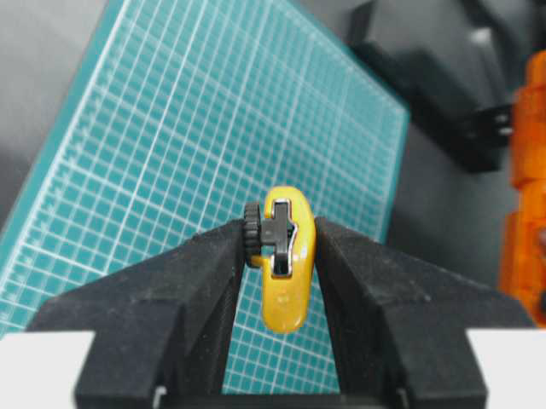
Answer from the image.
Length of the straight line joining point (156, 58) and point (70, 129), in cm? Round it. 7 cm
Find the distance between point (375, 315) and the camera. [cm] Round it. 10 cm
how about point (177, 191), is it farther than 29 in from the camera no
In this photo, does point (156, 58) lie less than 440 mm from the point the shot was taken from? yes
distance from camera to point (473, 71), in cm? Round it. 58 cm
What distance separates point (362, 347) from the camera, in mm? 110 mm
